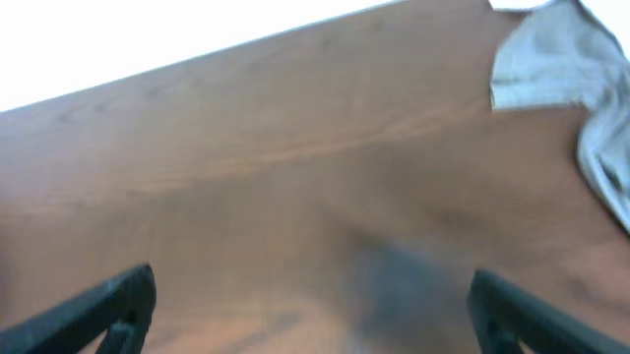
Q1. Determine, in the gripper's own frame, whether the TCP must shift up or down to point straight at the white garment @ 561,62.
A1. The gripper should go up.

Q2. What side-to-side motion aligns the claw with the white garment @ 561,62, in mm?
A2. 264 mm to the right, approximately.

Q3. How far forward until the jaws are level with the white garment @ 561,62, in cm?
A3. Roughly 29 cm ahead of the tips.

